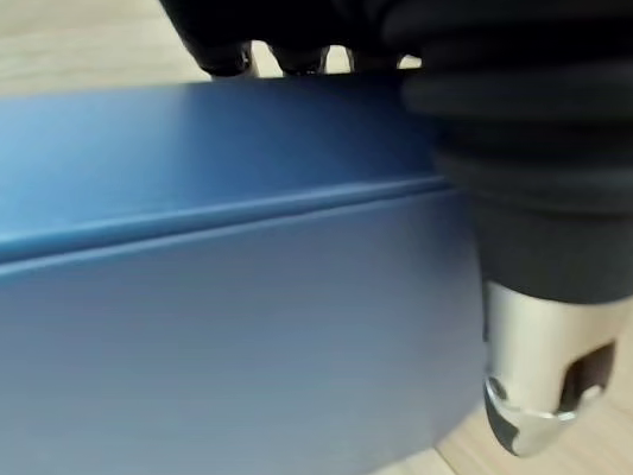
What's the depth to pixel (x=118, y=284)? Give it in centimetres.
approximately 6.8 centimetres
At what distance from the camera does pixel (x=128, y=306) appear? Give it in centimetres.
approximately 7.2 centimetres
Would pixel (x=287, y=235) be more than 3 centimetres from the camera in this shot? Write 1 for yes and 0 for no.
1
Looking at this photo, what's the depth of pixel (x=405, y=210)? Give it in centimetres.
approximately 7.7 centimetres
